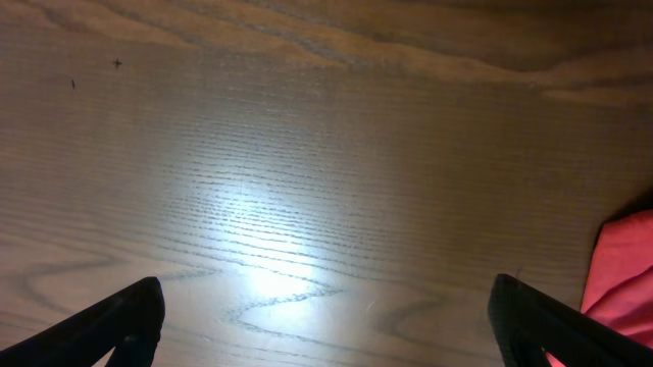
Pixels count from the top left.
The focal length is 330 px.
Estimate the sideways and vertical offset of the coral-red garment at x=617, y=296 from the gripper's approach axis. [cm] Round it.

It's 24 cm right and 13 cm down in the gripper's frame.

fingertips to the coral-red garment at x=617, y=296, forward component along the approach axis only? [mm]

138 mm forward.

